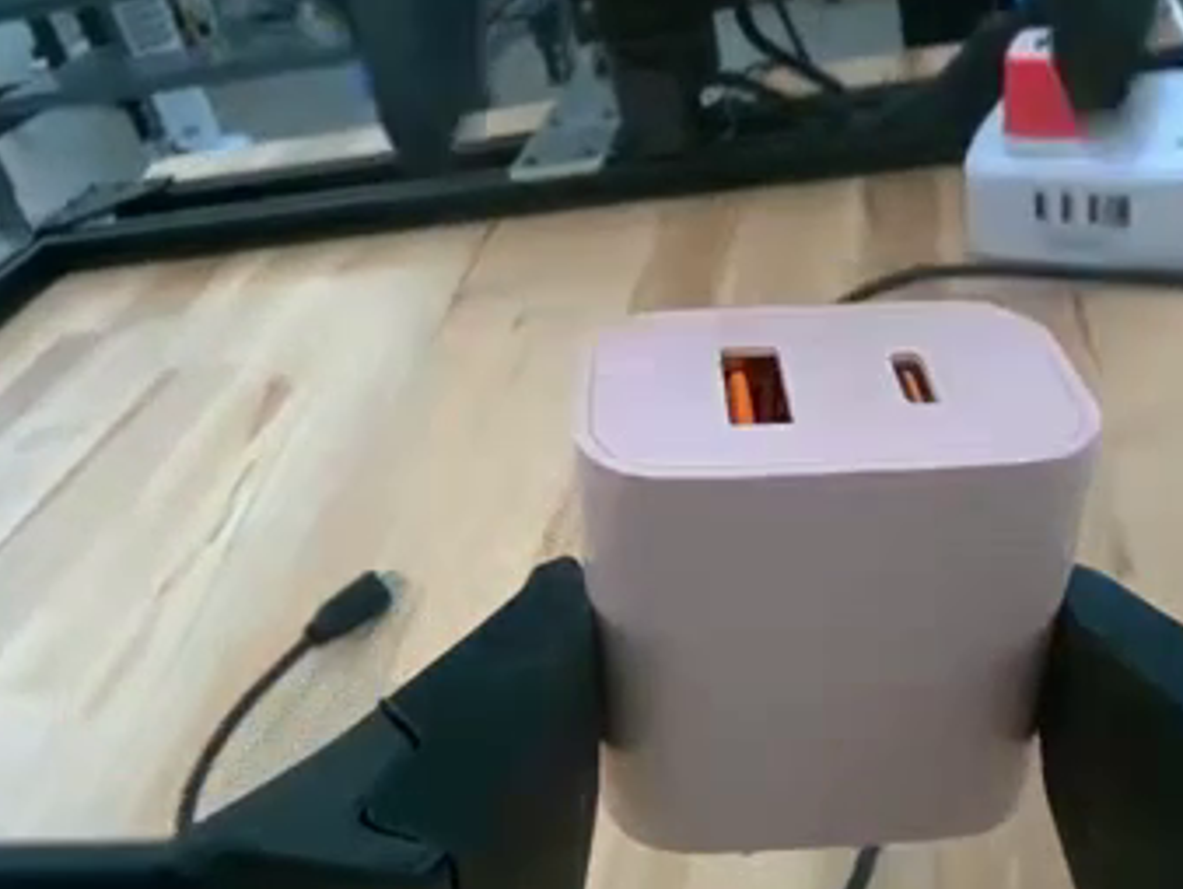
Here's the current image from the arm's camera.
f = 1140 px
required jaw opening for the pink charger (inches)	1.5
